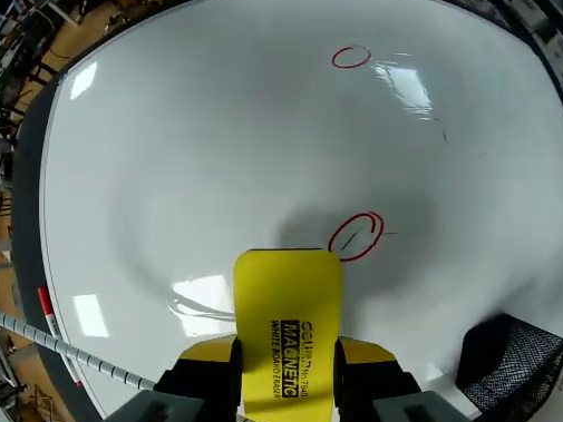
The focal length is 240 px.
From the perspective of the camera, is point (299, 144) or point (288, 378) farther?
point (299, 144)

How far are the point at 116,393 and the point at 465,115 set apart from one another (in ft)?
1.564

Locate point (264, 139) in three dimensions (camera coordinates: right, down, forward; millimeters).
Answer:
(-12, -53, 168)

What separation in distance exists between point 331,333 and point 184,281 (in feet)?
0.390

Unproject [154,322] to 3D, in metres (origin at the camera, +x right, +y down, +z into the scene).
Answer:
(-0.109, 0.091, 0.161)

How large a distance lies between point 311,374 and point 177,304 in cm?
11.9

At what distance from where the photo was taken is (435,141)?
161mm

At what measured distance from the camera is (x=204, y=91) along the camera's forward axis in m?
0.175

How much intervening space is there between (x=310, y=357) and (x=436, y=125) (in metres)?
0.201

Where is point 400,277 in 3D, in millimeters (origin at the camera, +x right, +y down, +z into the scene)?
(89, 48, 155)

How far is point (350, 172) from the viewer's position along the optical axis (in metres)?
0.163

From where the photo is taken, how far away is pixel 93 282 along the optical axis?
0.549ft

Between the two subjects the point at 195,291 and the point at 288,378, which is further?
the point at 195,291

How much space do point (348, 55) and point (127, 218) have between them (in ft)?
0.781

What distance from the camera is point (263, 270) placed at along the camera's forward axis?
0.331 feet

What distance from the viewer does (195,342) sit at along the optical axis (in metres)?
0.158

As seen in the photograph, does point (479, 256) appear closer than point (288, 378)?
No

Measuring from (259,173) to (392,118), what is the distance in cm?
11.6

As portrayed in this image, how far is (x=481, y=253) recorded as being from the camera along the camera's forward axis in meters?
0.151

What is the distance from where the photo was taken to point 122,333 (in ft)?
0.531

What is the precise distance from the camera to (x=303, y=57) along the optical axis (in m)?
0.173
